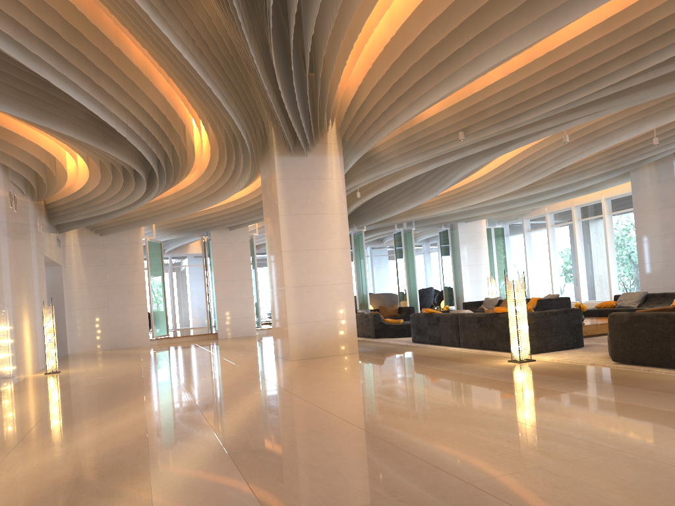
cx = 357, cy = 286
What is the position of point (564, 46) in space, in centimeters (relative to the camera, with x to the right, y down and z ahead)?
(263, -306, 744)

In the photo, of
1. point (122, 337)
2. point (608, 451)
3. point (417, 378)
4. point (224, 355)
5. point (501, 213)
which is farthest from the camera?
point (501, 213)

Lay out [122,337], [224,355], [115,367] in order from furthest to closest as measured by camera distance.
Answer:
[122,337] > [224,355] > [115,367]

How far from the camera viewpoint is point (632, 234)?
1784 cm

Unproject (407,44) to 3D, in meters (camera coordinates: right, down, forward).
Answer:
(0.58, -2.80, 6.75)

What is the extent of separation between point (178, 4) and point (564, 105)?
5740mm

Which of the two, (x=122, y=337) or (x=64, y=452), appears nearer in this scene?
(x=64, y=452)

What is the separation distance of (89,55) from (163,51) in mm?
777

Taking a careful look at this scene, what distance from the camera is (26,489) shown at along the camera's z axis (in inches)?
137

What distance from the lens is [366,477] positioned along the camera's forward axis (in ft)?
10.5

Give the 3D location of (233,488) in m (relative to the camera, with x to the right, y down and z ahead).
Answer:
(-0.68, 1.10, 3.18)

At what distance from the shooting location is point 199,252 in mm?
25807

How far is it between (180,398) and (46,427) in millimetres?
1464

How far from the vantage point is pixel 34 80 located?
703cm

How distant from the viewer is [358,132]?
9826 millimetres

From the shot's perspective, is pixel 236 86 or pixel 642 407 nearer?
pixel 642 407

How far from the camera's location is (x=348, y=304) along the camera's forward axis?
1037 cm

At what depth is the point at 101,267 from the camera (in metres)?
18.1

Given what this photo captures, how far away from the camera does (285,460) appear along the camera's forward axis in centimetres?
366

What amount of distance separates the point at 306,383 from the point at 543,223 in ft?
55.0

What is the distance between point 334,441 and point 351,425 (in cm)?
50

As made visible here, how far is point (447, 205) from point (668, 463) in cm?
1587
